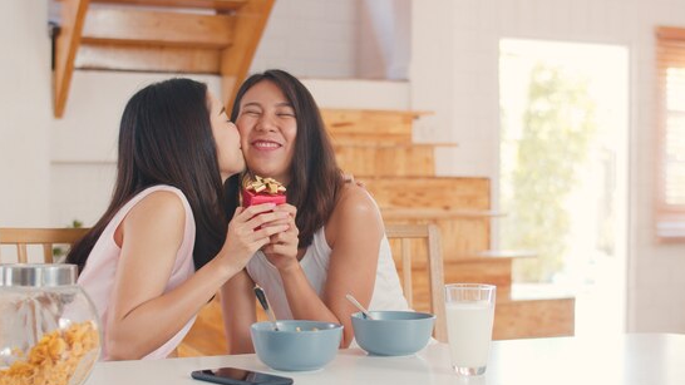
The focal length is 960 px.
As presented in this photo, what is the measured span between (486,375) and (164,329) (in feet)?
1.84

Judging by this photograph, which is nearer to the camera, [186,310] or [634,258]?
[186,310]

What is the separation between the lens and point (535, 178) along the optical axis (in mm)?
9140

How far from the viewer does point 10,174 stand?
13.5 ft

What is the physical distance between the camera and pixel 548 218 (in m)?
8.99

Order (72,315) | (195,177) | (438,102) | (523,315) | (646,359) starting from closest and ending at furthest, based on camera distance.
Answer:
(72,315) < (646,359) < (195,177) < (523,315) < (438,102)

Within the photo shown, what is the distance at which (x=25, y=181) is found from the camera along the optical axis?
4206 mm

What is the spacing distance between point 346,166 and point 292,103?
265cm

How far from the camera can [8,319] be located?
1.15 m

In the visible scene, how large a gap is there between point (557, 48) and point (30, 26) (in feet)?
10.4

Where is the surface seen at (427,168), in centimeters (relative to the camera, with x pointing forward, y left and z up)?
(504, -44, 12)

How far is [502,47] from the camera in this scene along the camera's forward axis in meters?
5.79

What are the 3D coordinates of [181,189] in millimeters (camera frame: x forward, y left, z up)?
(1807, 303, 5)

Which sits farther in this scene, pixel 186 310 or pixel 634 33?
pixel 634 33

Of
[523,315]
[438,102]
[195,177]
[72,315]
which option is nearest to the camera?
[72,315]

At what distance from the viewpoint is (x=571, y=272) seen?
8669 mm

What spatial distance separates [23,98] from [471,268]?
6.94 feet

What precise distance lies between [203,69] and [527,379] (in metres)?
3.57

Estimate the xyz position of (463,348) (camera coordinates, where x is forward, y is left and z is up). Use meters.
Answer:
(1.36, -0.17, -0.22)

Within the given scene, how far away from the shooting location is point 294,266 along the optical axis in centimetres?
180

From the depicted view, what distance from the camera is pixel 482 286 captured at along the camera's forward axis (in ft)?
4.58

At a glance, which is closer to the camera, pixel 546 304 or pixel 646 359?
pixel 646 359

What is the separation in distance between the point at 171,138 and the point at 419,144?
3.25 m
